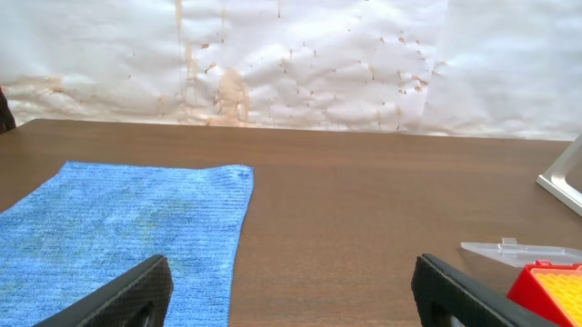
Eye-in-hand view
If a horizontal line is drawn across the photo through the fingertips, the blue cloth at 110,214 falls above it.
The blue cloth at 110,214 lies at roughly 36.7 cm from the camera.
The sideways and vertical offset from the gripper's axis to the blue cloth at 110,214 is 23.2 cm to the left and 14.6 cm down.
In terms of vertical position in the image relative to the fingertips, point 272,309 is further down.
